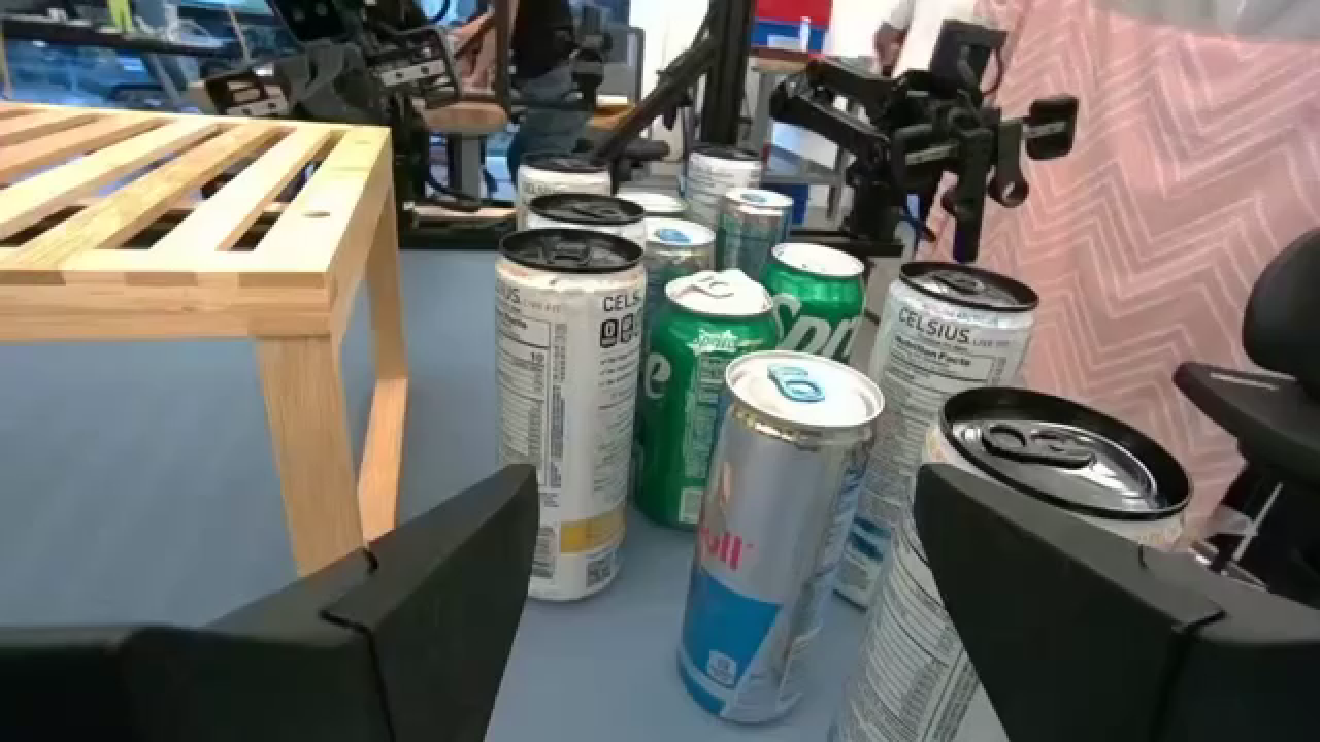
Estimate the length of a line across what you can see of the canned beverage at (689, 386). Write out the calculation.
True size: about 13.7 cm
Endpoints: (637, 504), (740, 272)
Size in pixels = sqrt((740 - 637)^2 + (504 - 272)^2) = 254 px
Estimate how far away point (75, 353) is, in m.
0.47
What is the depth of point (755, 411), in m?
0.21
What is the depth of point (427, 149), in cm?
75.3
